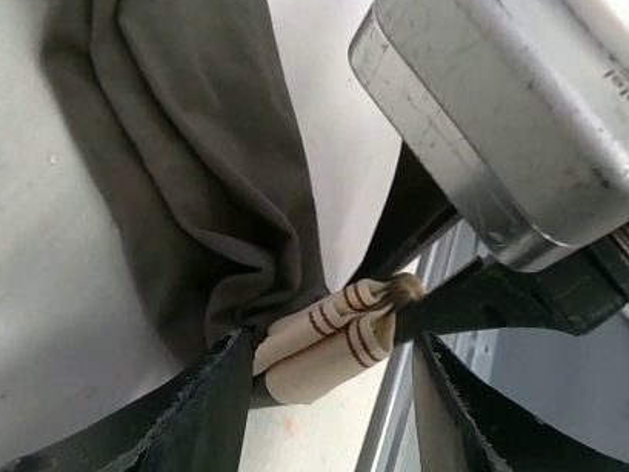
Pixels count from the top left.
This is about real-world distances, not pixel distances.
distance from the point at <588, 286> to the point at <145, 40> is roughly 13.8 centimetres
Of the point at <588, 286> and the point at <123, 54>, the one farther from the camera is the point at <123, 54>.
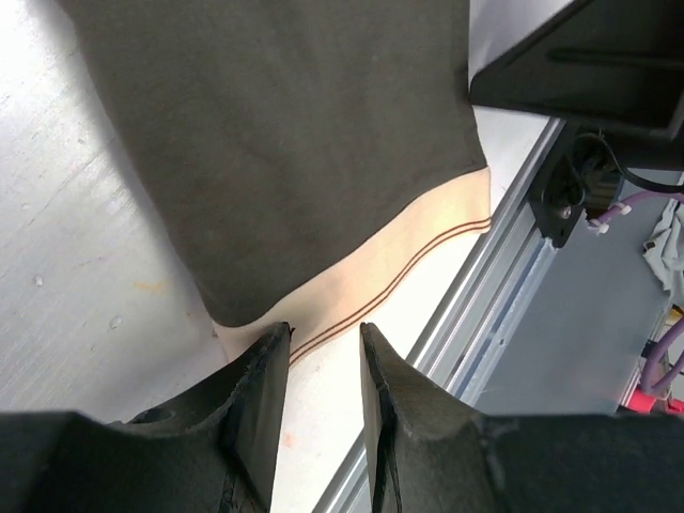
distance from the point at <488, 359> to the point at <245, 249> is roughly 22.1 centimetres
Of the point at <531, 422> and the point at <527, 353>, the one farther from the camera is the point at <527, 353>.
